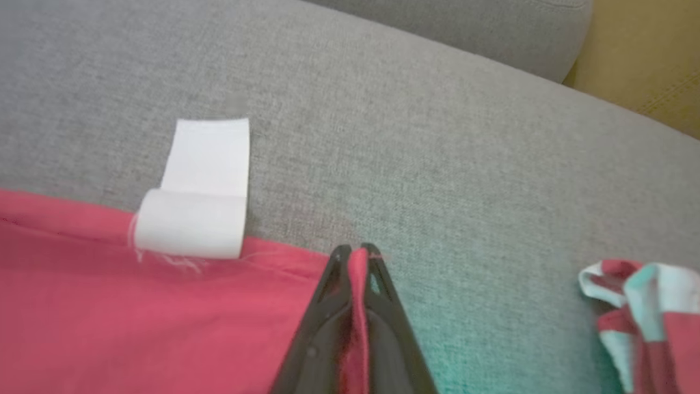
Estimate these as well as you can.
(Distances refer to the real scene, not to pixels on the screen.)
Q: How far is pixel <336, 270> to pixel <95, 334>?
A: Looks like 63 mm.
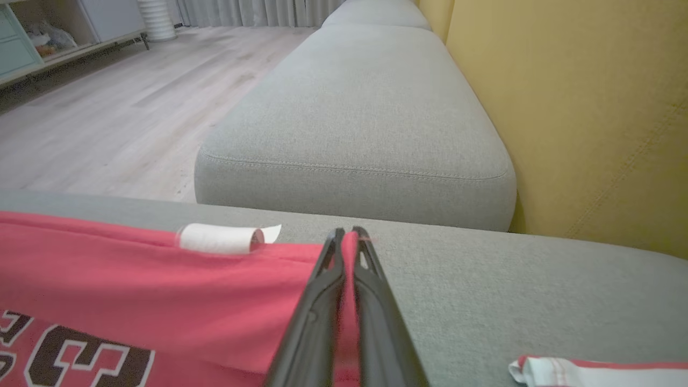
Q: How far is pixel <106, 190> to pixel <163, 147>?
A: Looks like 292 mm.
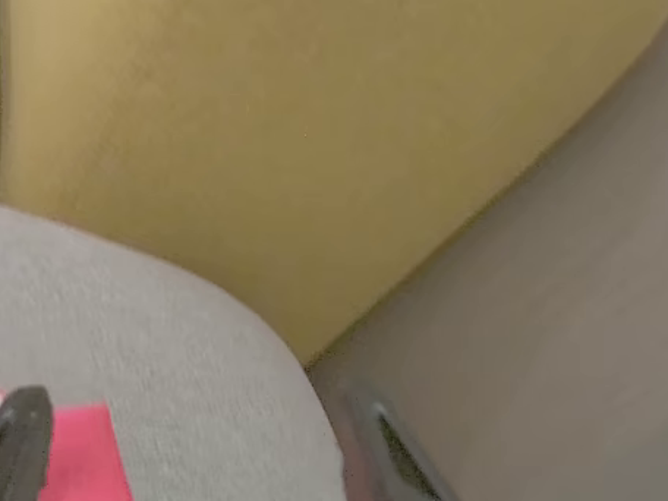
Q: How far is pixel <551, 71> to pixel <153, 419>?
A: Looks like 309 mm.
